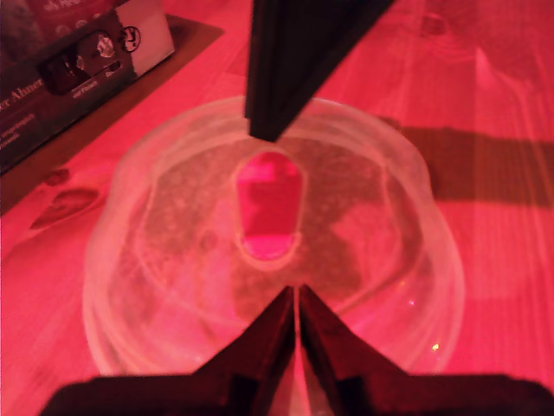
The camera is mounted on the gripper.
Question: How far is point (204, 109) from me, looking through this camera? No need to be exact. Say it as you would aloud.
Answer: Two hundred eighty-two millimetres

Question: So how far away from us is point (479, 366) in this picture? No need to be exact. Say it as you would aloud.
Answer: One hundred seventy-one millimetres

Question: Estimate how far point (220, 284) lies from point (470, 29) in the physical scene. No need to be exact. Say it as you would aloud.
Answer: Three hundred twelve millimetres

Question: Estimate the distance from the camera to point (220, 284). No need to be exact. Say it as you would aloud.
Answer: One hundred ninety-six millimetres

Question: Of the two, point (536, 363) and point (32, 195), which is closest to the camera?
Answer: Point (536, 363)

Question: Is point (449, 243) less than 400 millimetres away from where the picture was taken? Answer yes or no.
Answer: Yes

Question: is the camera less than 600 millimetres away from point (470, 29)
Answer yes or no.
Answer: Yes

